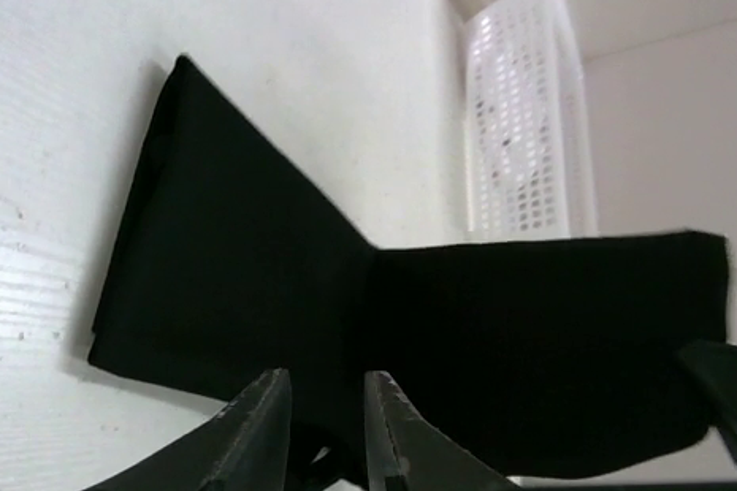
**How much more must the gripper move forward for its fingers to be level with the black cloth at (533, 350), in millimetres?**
98mm

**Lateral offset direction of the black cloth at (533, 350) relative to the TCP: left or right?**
right

